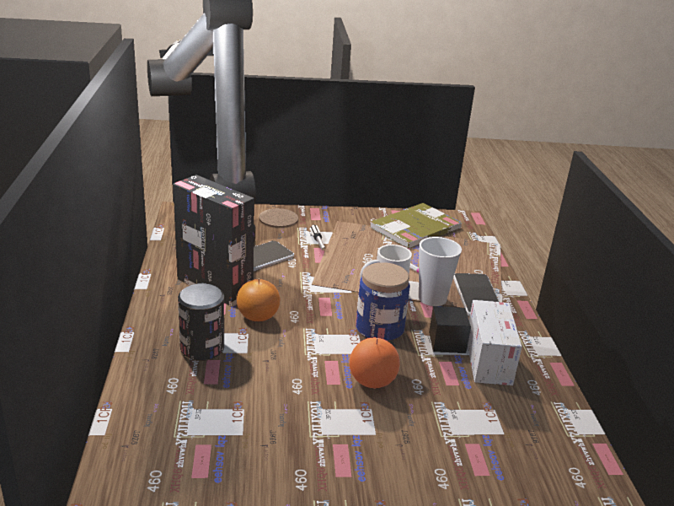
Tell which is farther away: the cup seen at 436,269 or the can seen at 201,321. the cup
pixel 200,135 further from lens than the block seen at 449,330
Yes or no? yes
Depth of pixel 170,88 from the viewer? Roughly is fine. 5 feet
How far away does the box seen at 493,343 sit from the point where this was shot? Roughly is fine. 4 feet
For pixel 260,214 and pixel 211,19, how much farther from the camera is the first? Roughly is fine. 1 foot
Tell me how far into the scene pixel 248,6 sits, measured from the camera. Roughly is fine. 4 feet
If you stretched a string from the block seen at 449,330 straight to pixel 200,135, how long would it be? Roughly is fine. 3 feet
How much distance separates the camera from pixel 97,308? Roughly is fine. 4 feet
